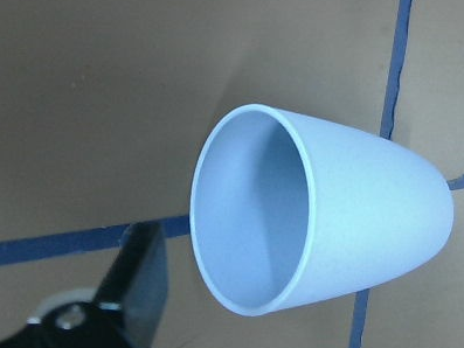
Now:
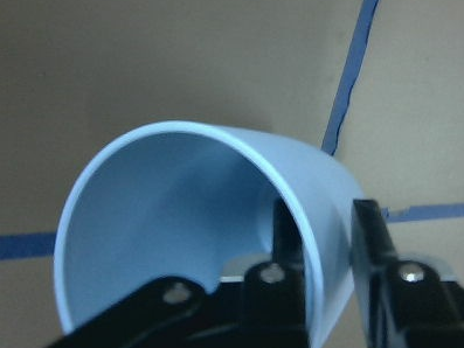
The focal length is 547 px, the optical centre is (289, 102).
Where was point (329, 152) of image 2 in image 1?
[386, 132]
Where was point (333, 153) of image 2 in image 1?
[391, 132]
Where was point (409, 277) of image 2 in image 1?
on the gripper
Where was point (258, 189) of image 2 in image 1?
hidden
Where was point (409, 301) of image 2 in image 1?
on the gripper
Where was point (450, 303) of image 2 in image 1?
on the gripper
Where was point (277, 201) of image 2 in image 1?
moved
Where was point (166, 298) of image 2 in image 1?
on the gripper
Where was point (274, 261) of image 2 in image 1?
on the gripper
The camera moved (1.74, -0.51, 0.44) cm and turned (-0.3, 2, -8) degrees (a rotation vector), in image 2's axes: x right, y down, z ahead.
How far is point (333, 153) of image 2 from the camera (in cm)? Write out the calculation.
Same point in image 1: (391, 132)
Lens distortion: small
Without the rotation = (391, 132) rotated by (0.3, -2, 8) degrees = (366, 141)
Disparity in x = 366 - 333 = 33 px
Pixels from centre = 366 - 289 = 77 px
Depth = (focal length * move right - pixels from centre * move ahead) / disparity = (547 * 1.74 - 77 * 0.44) / 33 = (951.78 - 33.88) / 33 = 917.9 / 33 = 27.8 cm
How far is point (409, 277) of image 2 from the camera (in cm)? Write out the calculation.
Same point in image 1: it moves with the camera, so can't triangulate
Estimated depth ~ 11.2 cm
